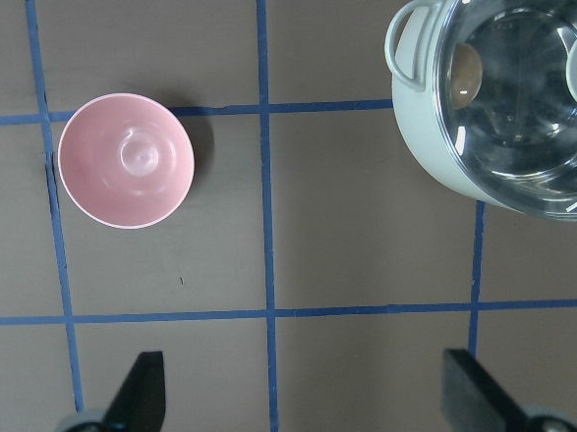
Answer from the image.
> How far sideways, vertically and forward or back is the lid from the tool tip?
Right: 228 mm / up: 157 mm / forward: 309 mm.
